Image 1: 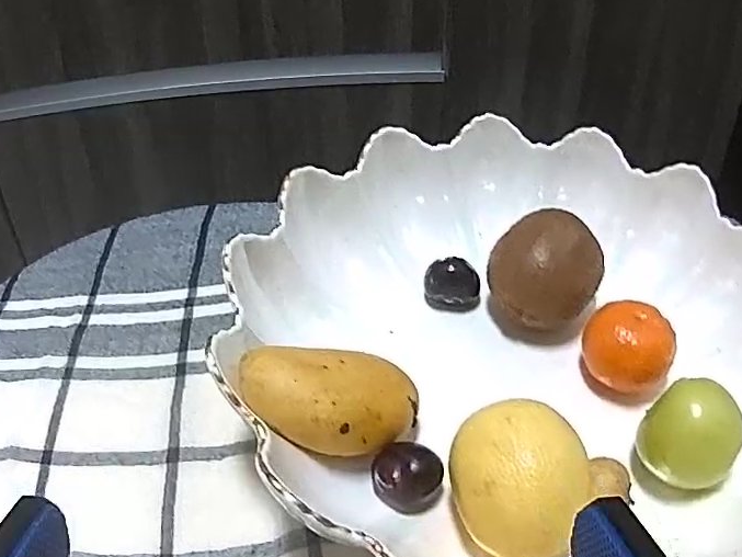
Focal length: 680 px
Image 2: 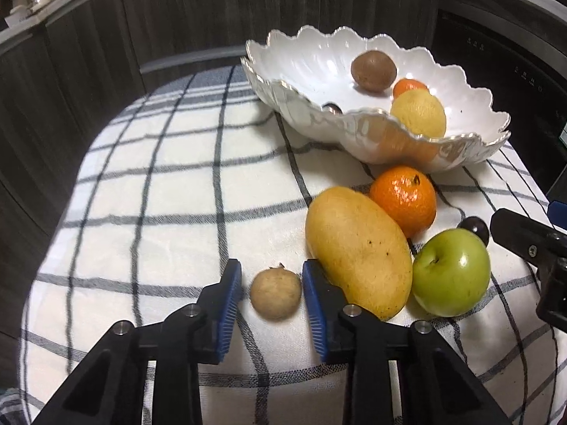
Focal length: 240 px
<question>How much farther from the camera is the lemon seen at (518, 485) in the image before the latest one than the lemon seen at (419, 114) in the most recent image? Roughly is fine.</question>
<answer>69 millimetres</answer>
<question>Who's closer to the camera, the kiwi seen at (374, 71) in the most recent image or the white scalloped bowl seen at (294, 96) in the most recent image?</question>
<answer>the white scalloped bowl</answer>
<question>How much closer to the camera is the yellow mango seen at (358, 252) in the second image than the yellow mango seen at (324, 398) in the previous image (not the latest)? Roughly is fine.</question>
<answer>149 millimetres</answer>
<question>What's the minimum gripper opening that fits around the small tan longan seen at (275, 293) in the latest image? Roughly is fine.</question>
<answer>25 millimetres</answer>
